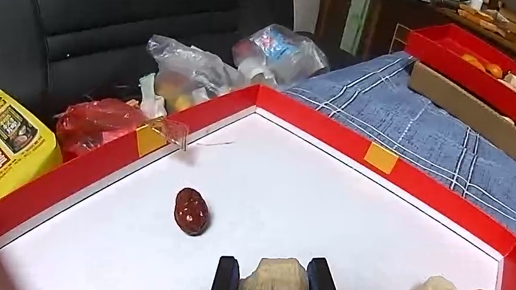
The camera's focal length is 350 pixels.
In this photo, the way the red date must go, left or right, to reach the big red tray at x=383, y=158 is right.
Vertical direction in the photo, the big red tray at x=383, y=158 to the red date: down.
